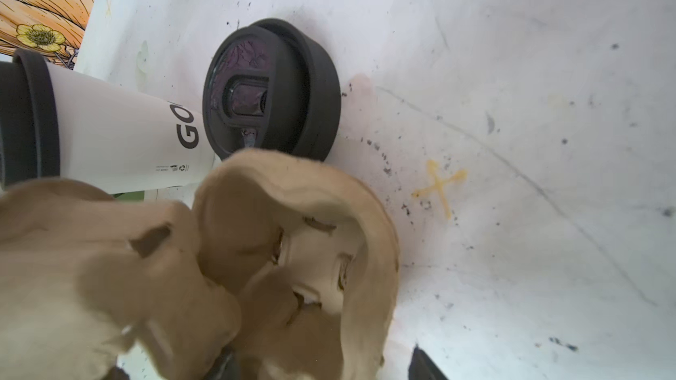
Query: Would it be wrong to say the gripper is to the left of the takeout coffee in the wrist camera image?
Result: yes
Query: Looking at this photo, which side of the takeout coffee holds the loose black lid, left or right?
Result: right
